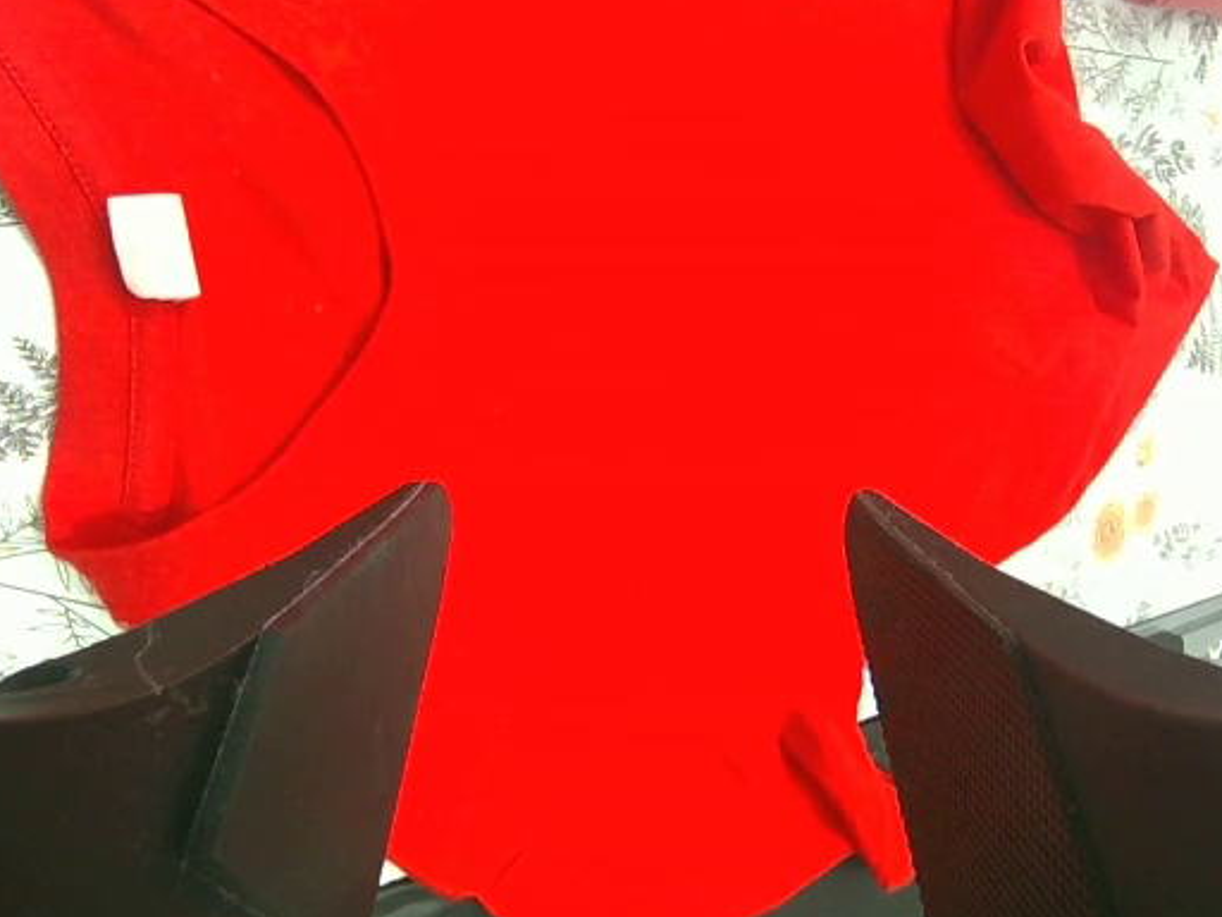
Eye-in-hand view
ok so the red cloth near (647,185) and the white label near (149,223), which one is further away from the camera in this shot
The red cloth is the farther one.
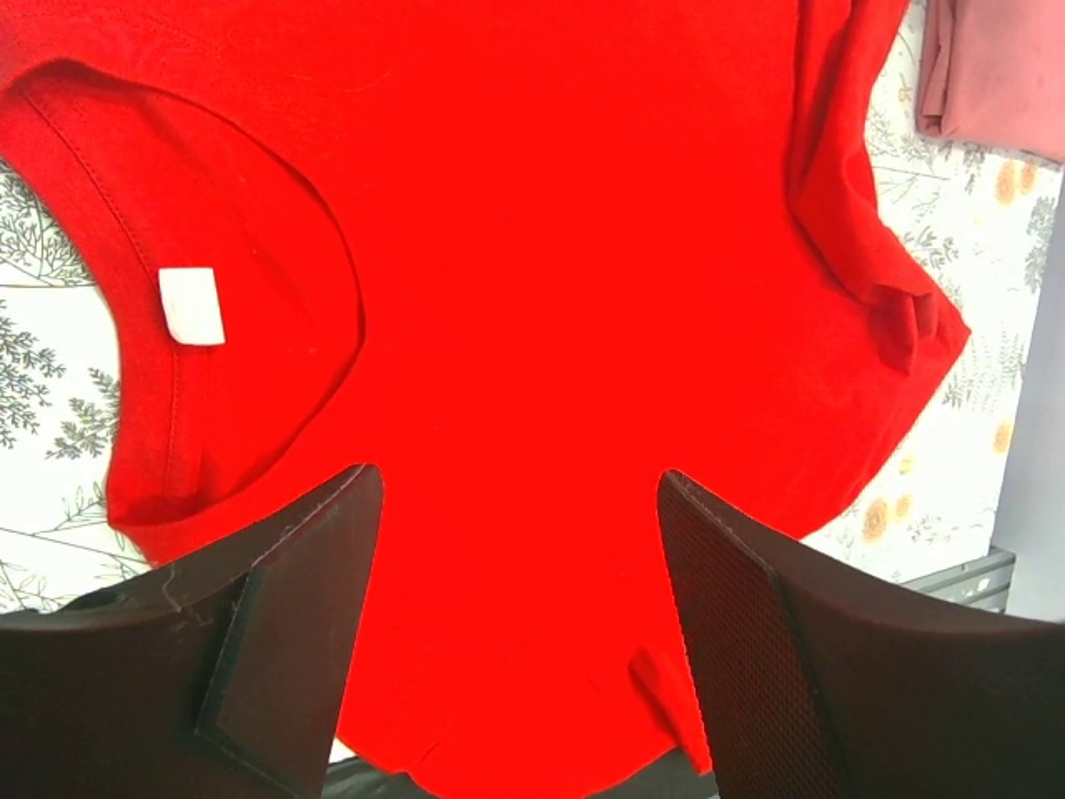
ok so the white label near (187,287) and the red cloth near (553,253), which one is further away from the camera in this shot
The red cloth is the farther one.
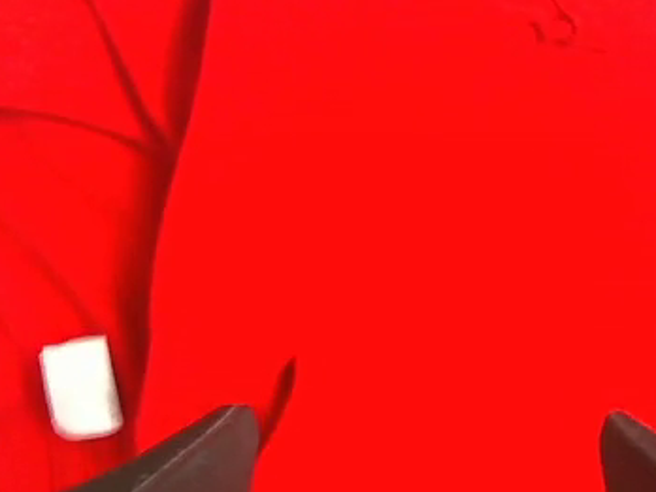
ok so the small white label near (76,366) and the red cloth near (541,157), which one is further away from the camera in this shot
The red cloth is the farther one.
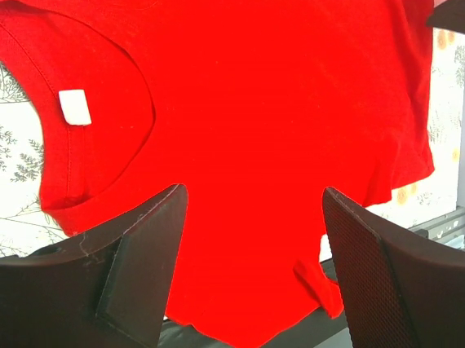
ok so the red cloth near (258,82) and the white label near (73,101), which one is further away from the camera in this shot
The red cloth is the farther one.
